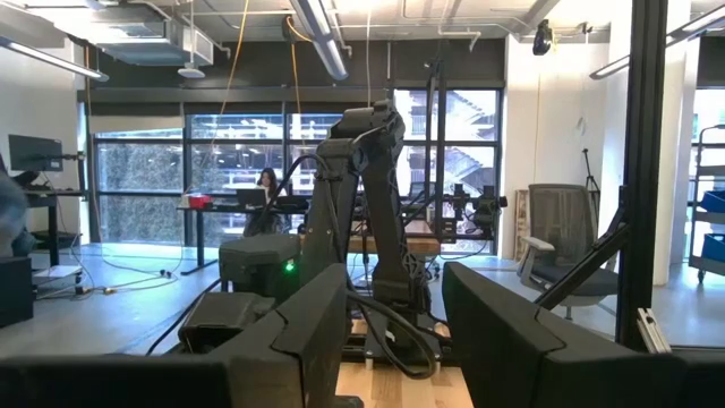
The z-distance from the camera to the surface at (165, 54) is 4.37 metres.
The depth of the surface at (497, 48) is 4.40 metres.
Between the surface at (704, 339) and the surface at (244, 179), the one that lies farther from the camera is the surface at (244, 179).
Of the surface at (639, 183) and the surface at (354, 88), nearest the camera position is the surface at (639, 183).
